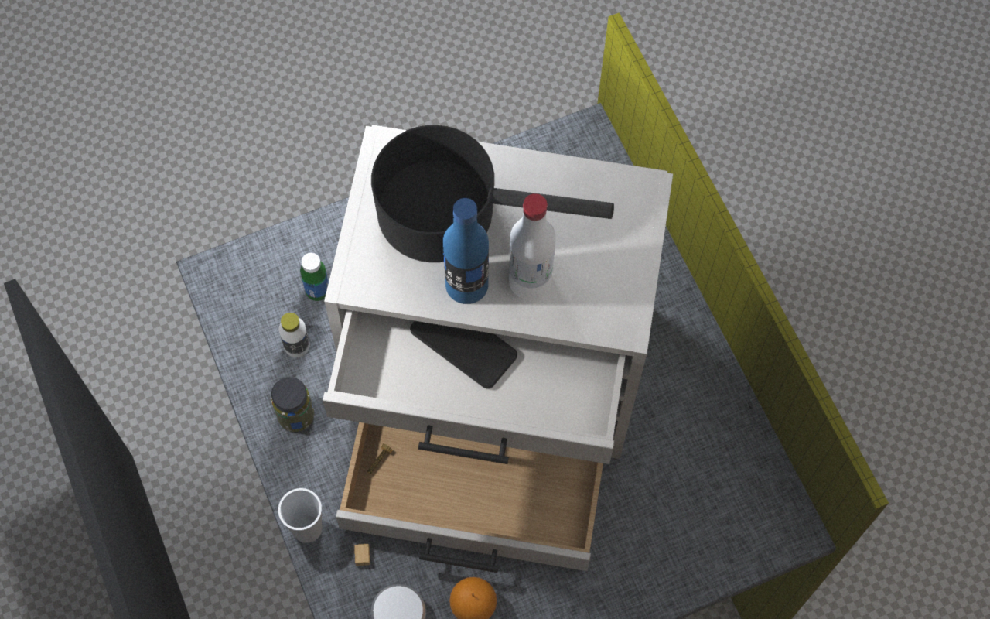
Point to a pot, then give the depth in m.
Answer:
(439, 179), 2.230 m

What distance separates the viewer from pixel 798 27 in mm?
3846

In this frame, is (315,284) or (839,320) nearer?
(315,284)

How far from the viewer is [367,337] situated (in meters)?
2.228

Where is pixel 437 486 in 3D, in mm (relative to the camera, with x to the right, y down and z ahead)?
(-93, 286, 2510)

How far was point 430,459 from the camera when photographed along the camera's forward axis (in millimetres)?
2529

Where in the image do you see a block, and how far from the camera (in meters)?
[362, 555], 2.466 meters

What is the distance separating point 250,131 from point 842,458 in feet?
6.237

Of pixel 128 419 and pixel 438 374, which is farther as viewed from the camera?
pixel 128 419

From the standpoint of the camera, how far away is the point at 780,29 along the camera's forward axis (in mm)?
3844

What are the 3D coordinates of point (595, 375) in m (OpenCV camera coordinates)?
(0.142, 0.094, 2.207)

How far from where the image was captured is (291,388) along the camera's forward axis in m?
2.485

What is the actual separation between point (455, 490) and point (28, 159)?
1701 millimetres

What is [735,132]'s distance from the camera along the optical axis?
3.725 meters

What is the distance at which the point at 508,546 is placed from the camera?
2.404m

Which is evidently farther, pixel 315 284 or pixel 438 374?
pixel 315 284

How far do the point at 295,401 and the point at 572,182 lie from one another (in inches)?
23.36

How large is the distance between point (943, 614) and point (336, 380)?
1703mm

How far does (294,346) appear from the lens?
8.446 ft
